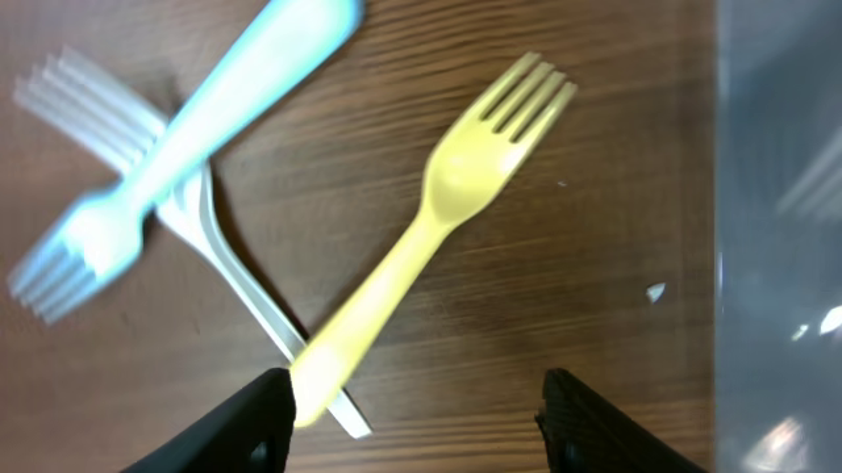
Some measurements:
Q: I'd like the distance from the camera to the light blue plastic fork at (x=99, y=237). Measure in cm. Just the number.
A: 15.7
